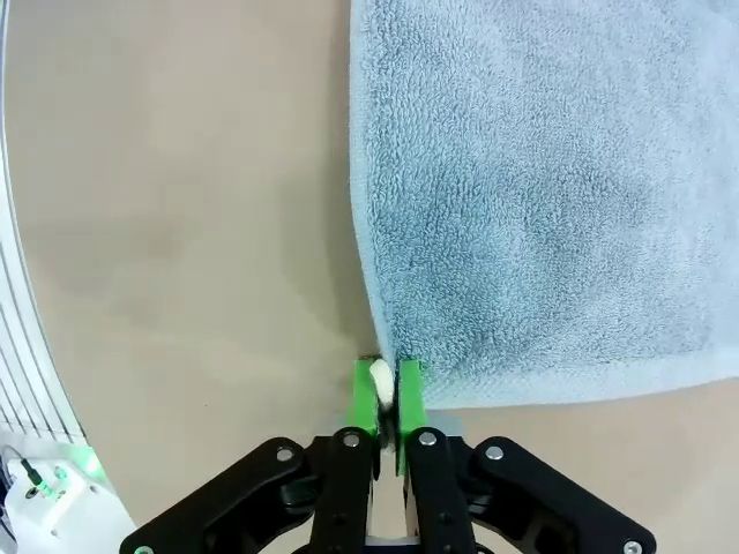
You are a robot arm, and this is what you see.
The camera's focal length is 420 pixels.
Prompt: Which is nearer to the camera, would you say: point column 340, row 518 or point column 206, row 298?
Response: Point column 340, row 518

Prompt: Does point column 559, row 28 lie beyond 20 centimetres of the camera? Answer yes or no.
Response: No

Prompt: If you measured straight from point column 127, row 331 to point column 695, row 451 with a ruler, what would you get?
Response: 29.9 centimetres

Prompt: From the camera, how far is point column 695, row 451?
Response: 17.5 centimetres

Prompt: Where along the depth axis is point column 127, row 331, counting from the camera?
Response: 15.2 centimetres

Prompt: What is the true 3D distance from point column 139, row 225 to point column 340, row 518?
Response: 12.2 centimetres

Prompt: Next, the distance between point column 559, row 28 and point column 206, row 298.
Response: 15.8 centimetres

